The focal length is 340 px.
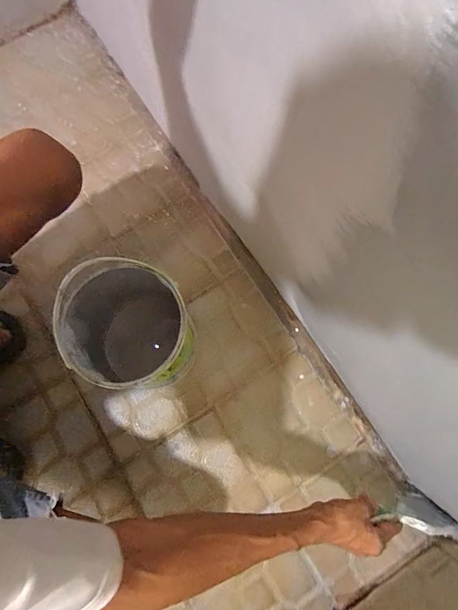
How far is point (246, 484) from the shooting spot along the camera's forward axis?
586 millimetres

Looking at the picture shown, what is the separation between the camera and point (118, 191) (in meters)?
0.763

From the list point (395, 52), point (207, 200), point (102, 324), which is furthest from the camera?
point (207, 200)

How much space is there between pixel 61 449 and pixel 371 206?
64.1 centimetres

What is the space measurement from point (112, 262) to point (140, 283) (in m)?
0.118

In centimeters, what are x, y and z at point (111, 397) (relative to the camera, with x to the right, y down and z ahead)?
(-21.9, 17.5, 63.0)

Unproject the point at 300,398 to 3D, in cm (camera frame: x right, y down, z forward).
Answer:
(13.5, 17.5, 61.9)

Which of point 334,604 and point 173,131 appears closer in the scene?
point 334,604

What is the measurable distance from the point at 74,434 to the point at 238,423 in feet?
0.996

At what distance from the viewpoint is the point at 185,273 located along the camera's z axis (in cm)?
70.6

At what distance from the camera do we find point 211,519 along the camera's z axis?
366mm

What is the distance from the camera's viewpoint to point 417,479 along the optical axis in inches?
22.33

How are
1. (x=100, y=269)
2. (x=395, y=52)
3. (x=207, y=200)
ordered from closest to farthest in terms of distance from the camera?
(x=395, y=52) → (x=100, y=269) → (x=207, y=200)

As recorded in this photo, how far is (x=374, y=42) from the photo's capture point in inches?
8.37

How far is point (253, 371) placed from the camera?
63.3 cm

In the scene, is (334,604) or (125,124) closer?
(334,604)

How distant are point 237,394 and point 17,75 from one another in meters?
0.944

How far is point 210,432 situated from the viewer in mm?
614

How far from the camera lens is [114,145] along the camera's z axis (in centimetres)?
79.9

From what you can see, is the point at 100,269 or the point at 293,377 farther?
the point at 293,377

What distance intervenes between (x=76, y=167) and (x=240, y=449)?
0.544m

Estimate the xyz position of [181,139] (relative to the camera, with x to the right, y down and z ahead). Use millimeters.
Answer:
(-101, -354, 744)

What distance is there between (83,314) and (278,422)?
0.395 meters
